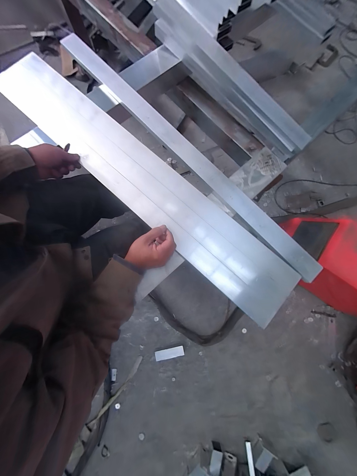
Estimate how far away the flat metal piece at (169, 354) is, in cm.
89.5
